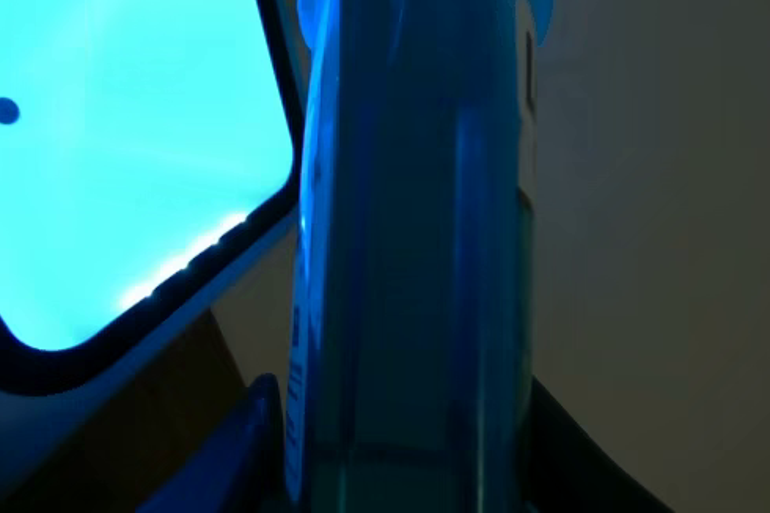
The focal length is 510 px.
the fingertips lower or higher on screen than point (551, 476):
higher
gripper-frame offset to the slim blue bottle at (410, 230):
right 4 mm, then up 43 mm, then back 12 mm
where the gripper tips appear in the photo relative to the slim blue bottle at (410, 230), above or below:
below
